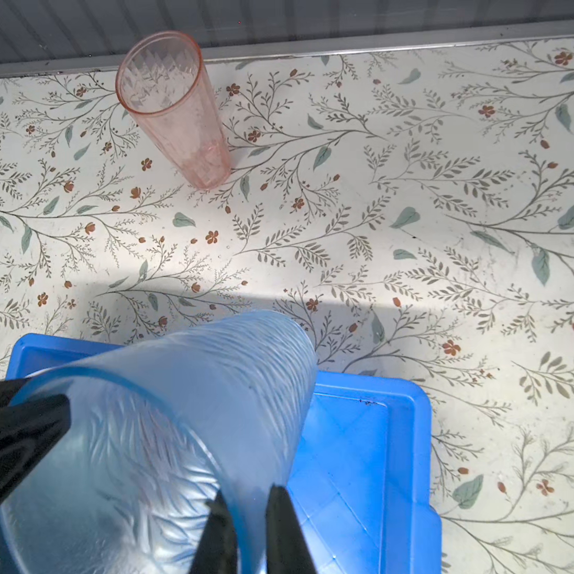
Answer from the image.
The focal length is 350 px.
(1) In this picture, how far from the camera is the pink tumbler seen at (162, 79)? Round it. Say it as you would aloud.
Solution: Thirty-five centimetres
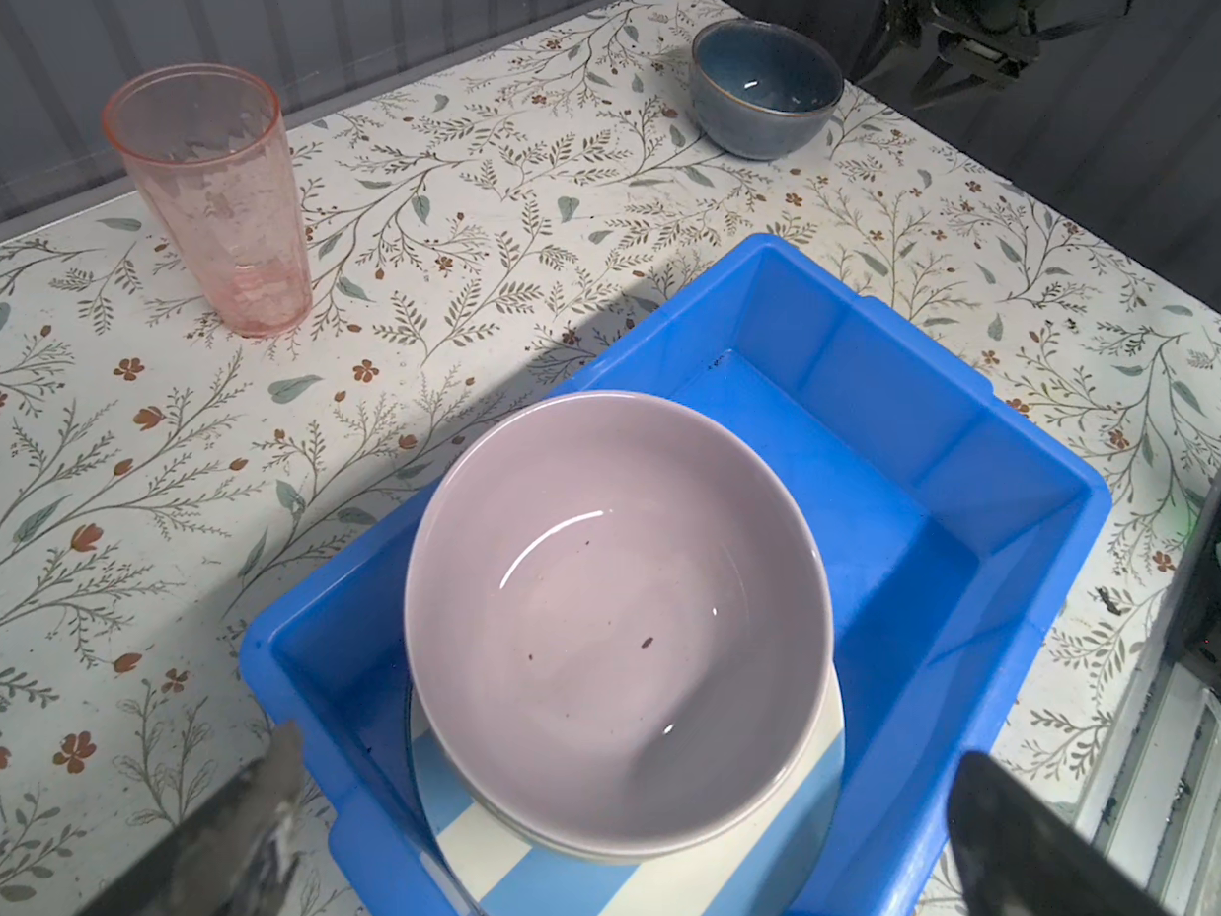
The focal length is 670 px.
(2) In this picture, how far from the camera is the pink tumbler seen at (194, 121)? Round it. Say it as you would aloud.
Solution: Thirty-eight centimetres
